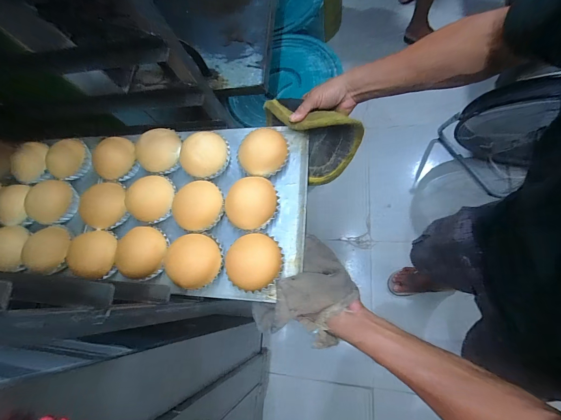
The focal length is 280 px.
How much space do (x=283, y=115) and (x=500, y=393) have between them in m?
0.49

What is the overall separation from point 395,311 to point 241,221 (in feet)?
3.06

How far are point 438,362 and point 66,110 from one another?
780mm

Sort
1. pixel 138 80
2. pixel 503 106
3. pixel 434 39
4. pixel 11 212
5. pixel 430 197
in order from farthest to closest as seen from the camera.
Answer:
pixel 430 197
pixel 503 106
pixel 11 212
pixel 138 80
pixel 434 39

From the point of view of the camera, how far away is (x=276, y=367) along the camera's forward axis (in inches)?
47.16

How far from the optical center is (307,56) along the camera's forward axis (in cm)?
101.2

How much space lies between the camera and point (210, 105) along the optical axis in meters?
0.54

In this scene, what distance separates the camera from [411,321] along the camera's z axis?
1.11m

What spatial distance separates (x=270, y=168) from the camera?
499 millimetres

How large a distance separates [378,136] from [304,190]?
1012 millimetres

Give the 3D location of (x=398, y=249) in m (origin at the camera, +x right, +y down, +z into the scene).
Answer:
(0.517, 0.173, 1.233)

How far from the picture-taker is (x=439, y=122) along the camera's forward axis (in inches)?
50.38

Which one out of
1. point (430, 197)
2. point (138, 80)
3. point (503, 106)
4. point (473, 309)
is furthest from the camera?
point (430, 197)

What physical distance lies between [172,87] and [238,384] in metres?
0.99

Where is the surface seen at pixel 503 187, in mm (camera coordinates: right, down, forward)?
(928, -94, 1176)

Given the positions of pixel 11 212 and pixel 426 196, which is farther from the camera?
pixel 426 196

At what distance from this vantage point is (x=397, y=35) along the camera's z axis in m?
1.58

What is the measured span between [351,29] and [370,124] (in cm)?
64.0

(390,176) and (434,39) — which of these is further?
(390,176)

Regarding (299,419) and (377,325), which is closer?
(377,325)

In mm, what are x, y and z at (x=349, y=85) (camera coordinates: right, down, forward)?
(120, -216, 488)

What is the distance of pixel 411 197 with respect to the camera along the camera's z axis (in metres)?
1.31

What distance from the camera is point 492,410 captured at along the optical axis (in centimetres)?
29.2
